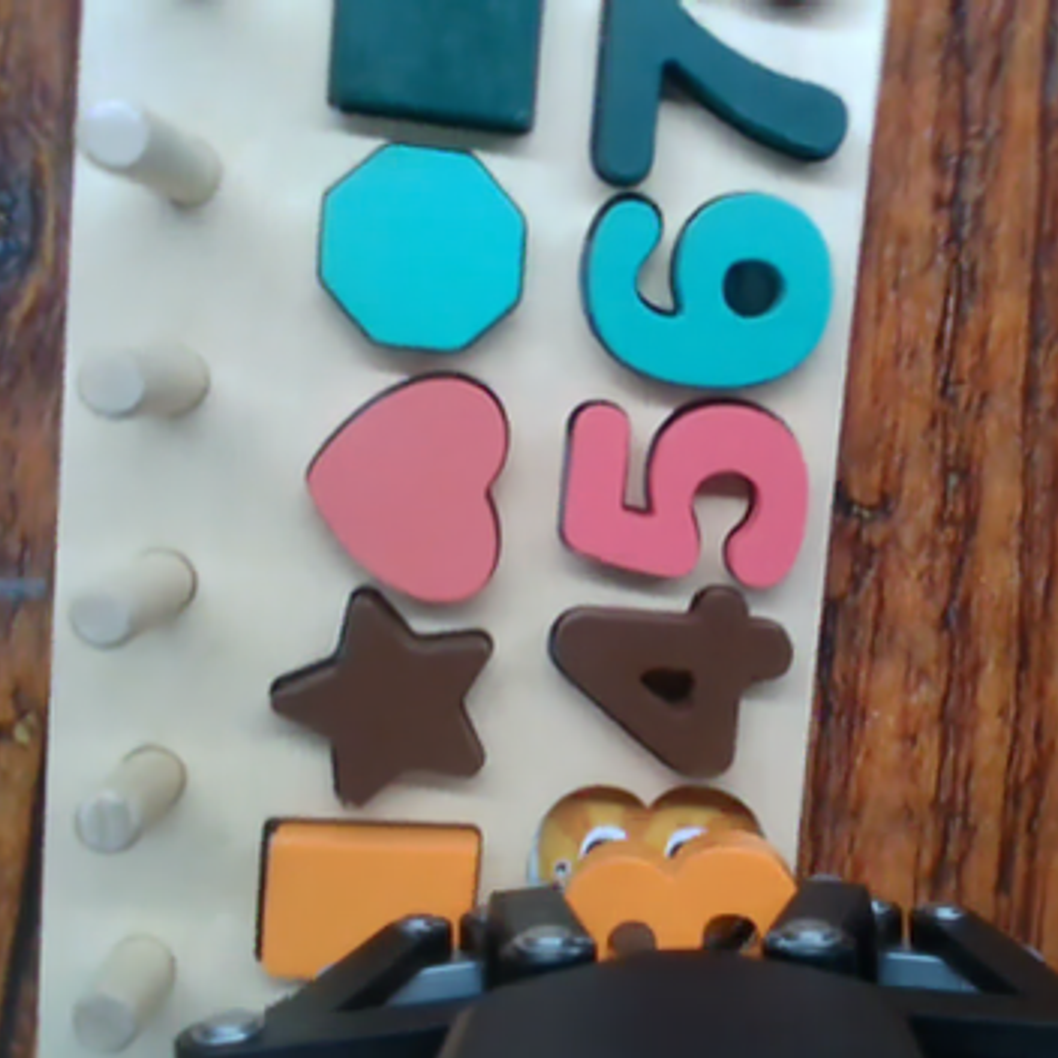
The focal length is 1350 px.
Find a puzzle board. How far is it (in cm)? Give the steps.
Position in the image: (193, 275)
Opposite edges: (62, 521), (824, 556)
Size in pixels = sqrt((824 - 62)^2 + (556 - 521)^2) = 763 px
Actual size: about 14.2 cm
Depth = focal length * actual size / size in pixels = 1350 * 14.2 / 763 = 25.1 cm
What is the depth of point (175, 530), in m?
0.250
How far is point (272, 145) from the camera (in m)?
0.245
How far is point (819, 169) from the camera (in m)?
0.258
